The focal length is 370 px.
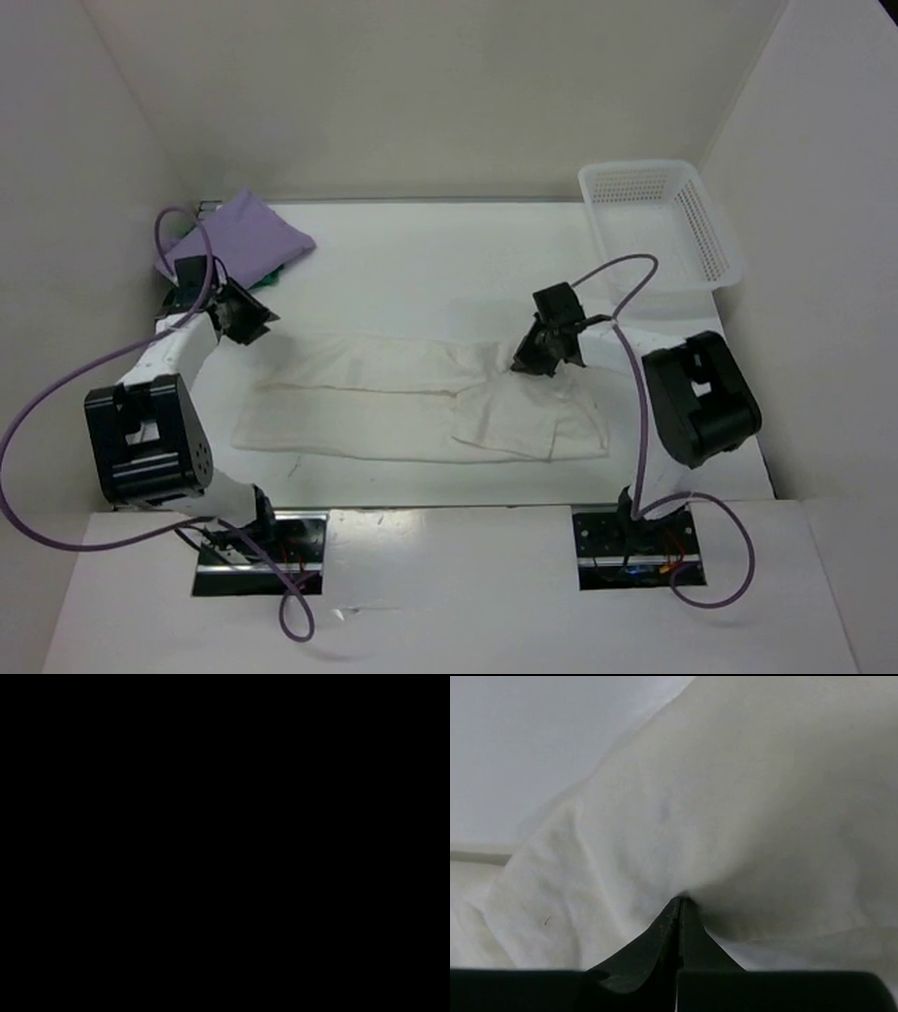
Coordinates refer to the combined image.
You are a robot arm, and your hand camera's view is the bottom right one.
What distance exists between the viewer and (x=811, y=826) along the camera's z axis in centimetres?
12.7

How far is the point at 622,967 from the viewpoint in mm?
82

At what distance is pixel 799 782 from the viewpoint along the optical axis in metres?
0.125

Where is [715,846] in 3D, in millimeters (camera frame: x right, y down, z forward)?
(16, 1, 143)

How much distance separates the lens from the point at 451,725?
17.1 centimetres

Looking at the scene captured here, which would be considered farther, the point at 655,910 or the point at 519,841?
the point at 519,841

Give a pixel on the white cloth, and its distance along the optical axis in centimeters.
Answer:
[783,804], 12.9 centimeters

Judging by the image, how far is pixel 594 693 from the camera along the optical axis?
0.405 feet

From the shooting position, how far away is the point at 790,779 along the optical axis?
12.5cm

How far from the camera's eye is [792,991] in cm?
3.2

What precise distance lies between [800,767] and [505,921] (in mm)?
192

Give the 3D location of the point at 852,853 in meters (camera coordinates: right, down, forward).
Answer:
(0.062, 0.003, 0.125)

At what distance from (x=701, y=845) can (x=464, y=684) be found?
0.113m

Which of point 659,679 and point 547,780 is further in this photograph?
point 547,780

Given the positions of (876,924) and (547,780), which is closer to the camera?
(876,924)

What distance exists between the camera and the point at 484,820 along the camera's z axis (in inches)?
7.74

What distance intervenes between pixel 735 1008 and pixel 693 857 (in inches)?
4.66

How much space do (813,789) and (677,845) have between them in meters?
0.057
